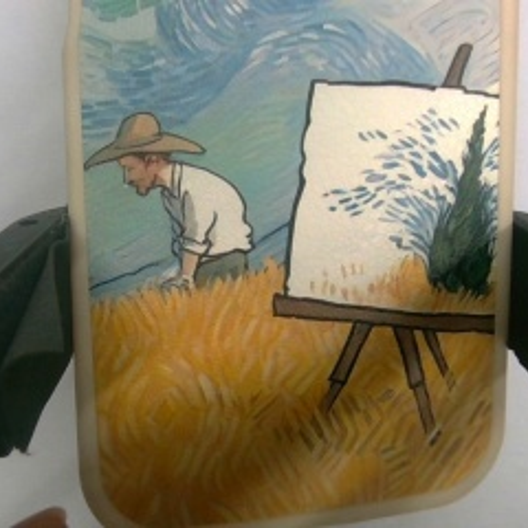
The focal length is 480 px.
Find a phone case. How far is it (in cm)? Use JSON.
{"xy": [293, 126], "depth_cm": 7.8}
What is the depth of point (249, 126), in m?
0.078
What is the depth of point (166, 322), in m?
0.074
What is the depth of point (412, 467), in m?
0.083
